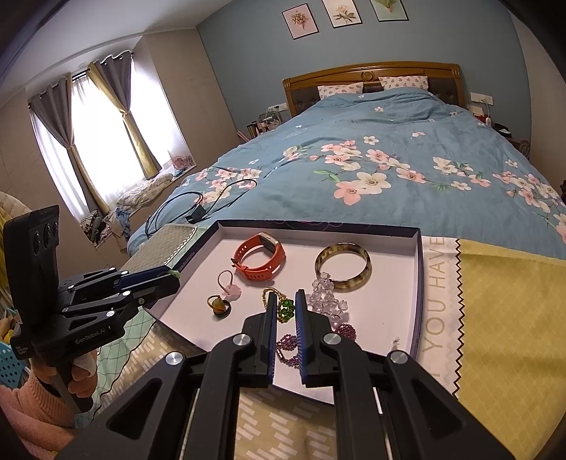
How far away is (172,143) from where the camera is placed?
7.149ft

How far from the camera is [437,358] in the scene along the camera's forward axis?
128mm

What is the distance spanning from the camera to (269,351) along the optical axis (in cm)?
7.6

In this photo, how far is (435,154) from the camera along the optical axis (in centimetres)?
59.1

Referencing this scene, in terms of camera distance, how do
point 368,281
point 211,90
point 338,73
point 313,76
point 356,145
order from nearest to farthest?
point 368,281
point 356,145
point 338,73
point 313,76
point 211,90

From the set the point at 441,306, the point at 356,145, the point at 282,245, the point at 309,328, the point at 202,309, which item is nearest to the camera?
the point at 309,328

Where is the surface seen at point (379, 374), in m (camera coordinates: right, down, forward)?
(0.034, 0.046, 0.063)

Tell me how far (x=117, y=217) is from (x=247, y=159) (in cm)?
149.2

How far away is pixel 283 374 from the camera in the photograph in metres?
0.164

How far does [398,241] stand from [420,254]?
41 millimetres

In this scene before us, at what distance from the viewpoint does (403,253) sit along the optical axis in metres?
0.220

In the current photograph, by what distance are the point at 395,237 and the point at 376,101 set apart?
66.10 inches

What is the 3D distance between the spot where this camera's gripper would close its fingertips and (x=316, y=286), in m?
0.095

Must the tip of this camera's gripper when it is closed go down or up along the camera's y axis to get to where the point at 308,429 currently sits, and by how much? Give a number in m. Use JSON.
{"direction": "down", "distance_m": 0.105}

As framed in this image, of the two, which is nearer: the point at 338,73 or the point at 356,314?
the point at 356,314

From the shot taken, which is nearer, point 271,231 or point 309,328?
point 309,328

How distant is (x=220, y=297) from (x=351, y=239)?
172 millimetres

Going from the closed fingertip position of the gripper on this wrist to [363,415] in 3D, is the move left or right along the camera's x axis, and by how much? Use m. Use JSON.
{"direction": "right", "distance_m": 0.021}

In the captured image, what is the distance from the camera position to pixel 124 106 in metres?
1.555

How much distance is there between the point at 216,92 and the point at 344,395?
3114 millimetres

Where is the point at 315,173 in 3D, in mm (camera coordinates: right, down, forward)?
(81, -188, 544)

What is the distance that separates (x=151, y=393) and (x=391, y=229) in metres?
0.246

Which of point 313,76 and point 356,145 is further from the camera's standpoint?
point 313,76

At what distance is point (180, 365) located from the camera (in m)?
0.061

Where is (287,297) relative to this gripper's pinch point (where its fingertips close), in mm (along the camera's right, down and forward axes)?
(2, 19, 98)

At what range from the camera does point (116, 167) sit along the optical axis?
1.775 metres

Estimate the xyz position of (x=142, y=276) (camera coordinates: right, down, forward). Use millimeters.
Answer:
(-135, 30, 174)
